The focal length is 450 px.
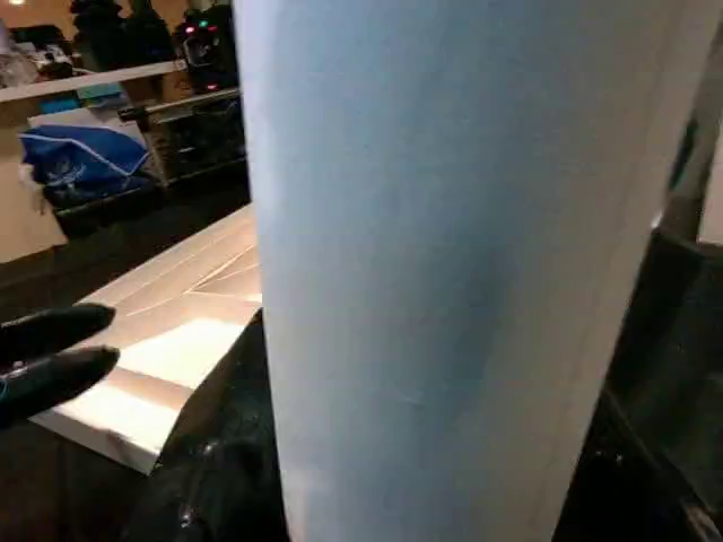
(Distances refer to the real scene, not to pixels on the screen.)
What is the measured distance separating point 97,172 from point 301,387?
5.107 ft

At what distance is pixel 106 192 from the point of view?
1.378 meters

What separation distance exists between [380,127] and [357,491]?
0.050m

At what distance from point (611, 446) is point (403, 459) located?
3.3 cm

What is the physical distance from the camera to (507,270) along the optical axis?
0.159 feet

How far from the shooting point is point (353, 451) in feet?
0.201

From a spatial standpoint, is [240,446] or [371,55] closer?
[371,55]

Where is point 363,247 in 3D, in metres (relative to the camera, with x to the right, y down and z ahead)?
(0.000, -0.003, 0.050)

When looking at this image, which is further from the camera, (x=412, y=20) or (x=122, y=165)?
(x=122, y=165)

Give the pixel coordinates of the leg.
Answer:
[451, 282]

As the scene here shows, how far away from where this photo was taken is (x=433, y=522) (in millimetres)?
64

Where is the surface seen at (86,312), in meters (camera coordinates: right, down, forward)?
(-0.161, 0.020, 0.260)

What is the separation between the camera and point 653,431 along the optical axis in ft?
0.882

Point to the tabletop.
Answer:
[170,340]

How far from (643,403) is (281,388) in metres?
0.307

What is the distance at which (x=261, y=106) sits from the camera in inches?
2.02

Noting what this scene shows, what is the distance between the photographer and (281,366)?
6.3 cm

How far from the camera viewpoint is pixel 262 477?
0.067 metres
